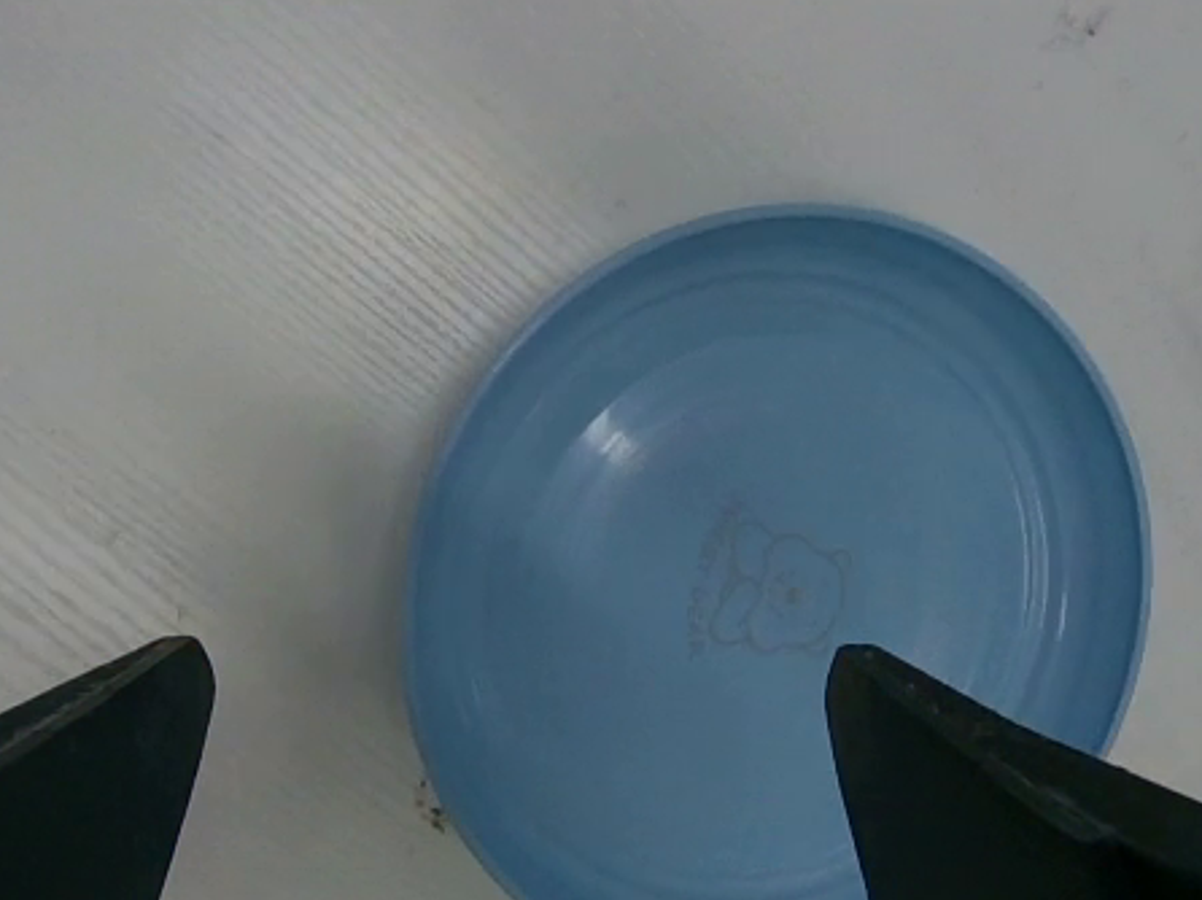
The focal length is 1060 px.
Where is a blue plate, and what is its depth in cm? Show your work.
Pixel: (793, 435)
Endpoints: (474, 849), (1052, 319)
Size in pixels = sqrt((1052 - 474)^2 + (849 - 319)^2) = 784 px
True size ≈ 19.7 cm
Depth = focal length * true size / size in pixels = 1060 * 19.7 / 784 = 26.6 cm
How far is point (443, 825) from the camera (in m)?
0.272
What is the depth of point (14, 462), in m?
0.240
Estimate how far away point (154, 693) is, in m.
0.130
